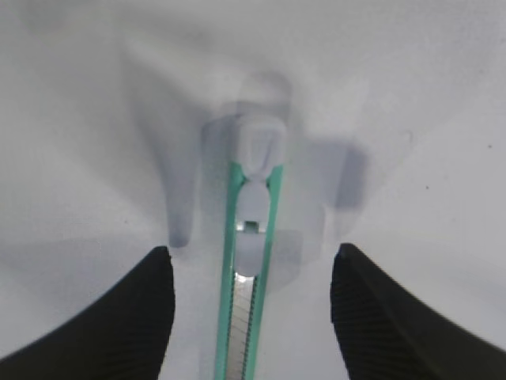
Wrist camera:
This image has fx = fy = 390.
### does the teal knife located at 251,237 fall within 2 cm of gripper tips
yep

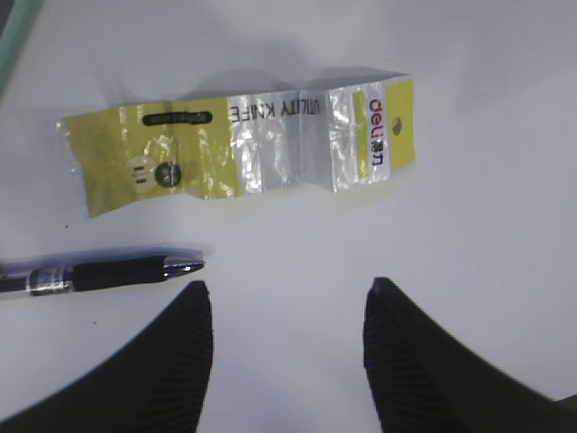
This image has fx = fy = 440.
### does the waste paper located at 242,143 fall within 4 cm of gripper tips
nope

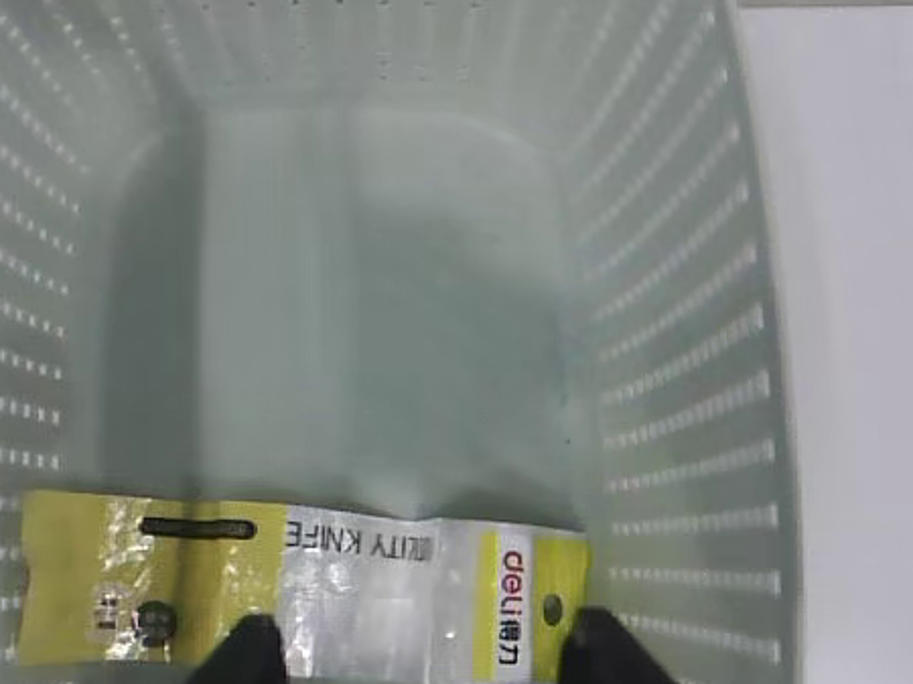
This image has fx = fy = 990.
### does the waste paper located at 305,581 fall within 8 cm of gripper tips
nope

